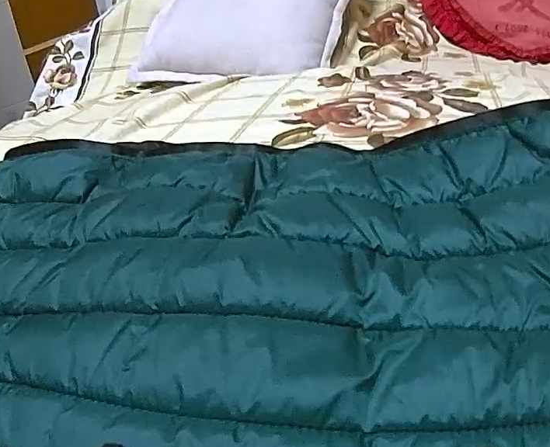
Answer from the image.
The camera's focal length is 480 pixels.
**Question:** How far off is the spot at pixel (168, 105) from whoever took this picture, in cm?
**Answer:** 74.1 cm

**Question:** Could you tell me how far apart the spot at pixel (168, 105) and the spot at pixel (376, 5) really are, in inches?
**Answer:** 23.6 in

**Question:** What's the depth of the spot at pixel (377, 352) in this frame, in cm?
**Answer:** 15.7 cm

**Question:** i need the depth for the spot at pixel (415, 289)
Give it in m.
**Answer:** 0.177 m

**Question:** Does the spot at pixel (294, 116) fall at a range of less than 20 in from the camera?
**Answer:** No

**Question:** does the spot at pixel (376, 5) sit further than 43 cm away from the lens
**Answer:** Yes

